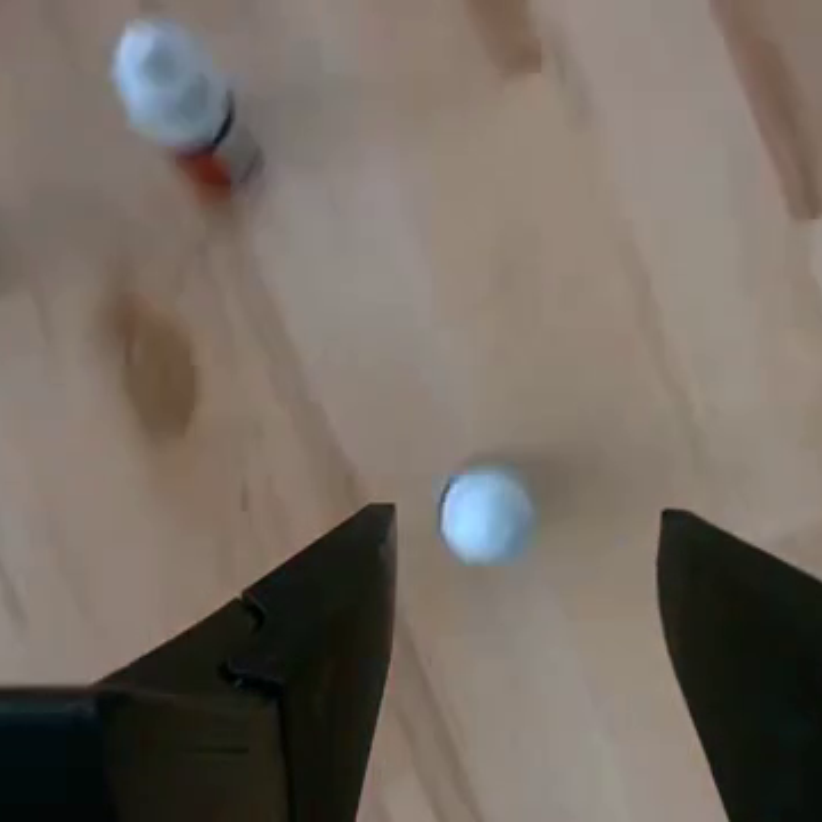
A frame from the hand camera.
Estimate how much forward motion is left before the fingertips draw even with the small bottle seen at (172, 83).

For the fingertips to be even with the small bottle seen at (172, 83), the arm must advance 4.6 cm.

Which way should I jog the tool to line it up with the small bottle seen at (172, 83), left or right?

With respect to the fingers, the small bottle seen at (172, 83) is located on the left.

Given the wrist camera frame, should the end effector be moved up or down to point directly at the small bottle seen at (172, 83)?

In the camera picture, the jaws need to travel toward the small bottle seen at (172, 83) by going up.

